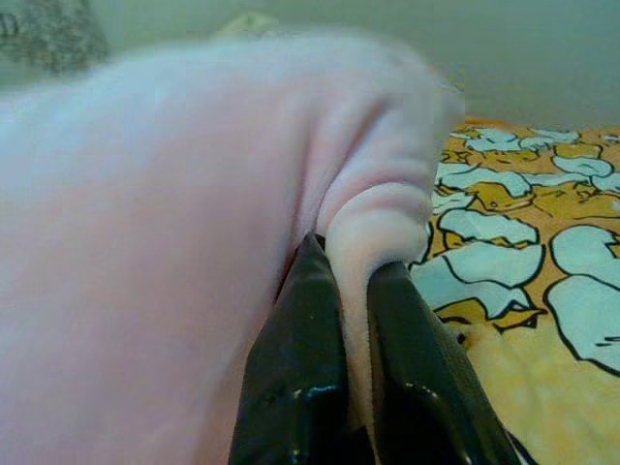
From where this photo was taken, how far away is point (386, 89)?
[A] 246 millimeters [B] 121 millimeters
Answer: B
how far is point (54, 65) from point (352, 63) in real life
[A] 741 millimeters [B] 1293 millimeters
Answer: B
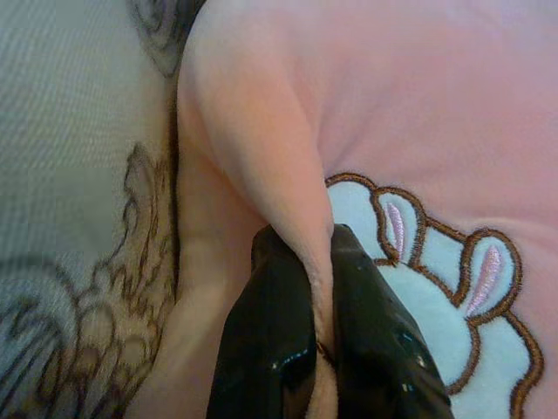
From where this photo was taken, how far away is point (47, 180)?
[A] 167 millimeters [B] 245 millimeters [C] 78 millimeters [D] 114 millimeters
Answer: C
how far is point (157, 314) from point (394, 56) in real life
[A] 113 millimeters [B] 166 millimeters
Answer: A
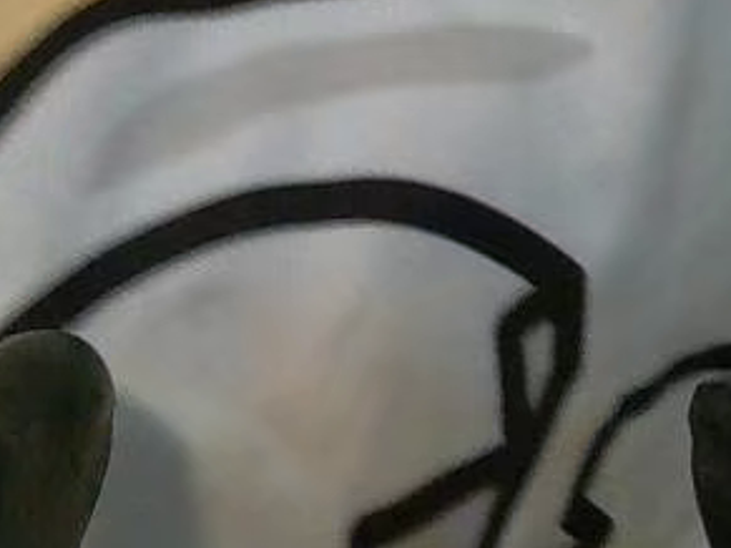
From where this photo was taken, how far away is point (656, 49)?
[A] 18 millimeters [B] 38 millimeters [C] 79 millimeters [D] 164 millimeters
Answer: D
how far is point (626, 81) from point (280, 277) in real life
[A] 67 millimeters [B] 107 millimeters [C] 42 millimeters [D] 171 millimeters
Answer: A
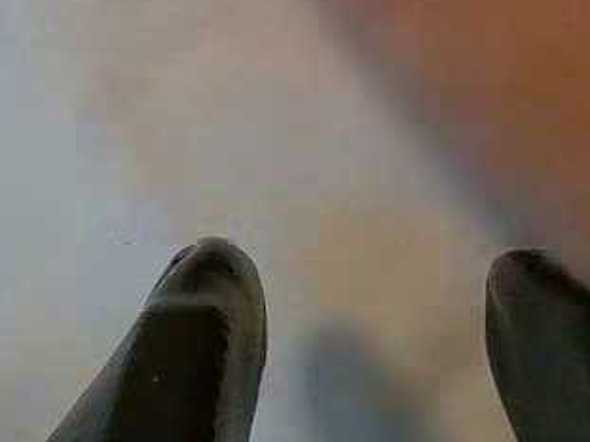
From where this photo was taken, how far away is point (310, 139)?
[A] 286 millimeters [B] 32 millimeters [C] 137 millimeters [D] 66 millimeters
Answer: C
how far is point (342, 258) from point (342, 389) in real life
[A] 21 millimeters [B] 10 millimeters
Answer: A
